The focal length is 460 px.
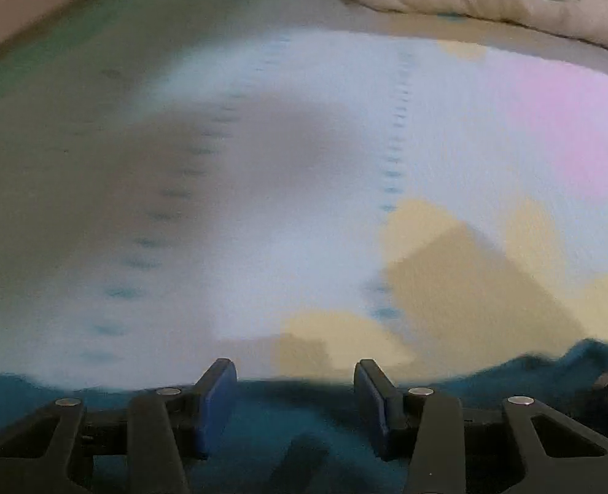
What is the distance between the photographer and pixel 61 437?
74mm

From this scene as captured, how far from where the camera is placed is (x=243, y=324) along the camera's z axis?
23.3 cm

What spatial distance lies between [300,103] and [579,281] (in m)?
0.271

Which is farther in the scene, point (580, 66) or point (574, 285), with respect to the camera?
point (580, 66)

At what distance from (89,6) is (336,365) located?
0.877 meters

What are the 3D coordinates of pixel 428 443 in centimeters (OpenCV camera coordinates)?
(2.3, 3.7, 7.7)

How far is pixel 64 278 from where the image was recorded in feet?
0.854

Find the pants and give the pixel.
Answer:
(288,446)

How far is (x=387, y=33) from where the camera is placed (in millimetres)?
524

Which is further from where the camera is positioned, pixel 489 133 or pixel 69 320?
pixel 489 133

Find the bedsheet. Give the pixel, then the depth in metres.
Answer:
[300, 133], 0.357 metres

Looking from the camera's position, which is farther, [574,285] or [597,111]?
[597,111]

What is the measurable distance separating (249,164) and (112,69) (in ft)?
0.931

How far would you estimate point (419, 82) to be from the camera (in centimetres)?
42.2

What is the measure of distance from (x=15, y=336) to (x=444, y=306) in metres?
0.247

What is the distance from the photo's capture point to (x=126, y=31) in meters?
0.590

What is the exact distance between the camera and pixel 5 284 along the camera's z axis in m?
0.255

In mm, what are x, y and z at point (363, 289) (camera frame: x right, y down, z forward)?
(32, 23, 246)

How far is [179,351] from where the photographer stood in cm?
22.2
